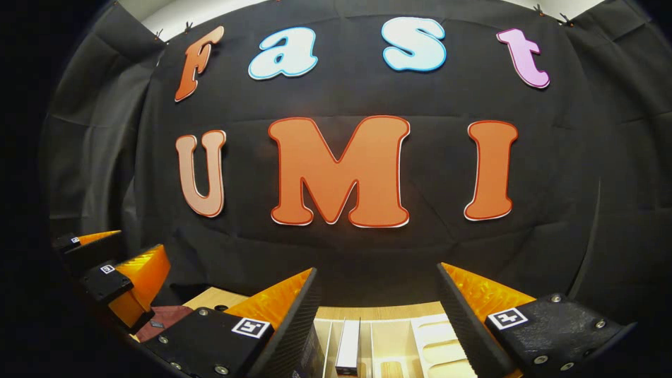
* **distance camera to the point at <429, 159>:** 491 mm.
* **farthest of the point at <516, 181> and the point at <349, 302>:** The point at <349, 302>.
* **camera range to the point at <347, 11>:** 476 mm.
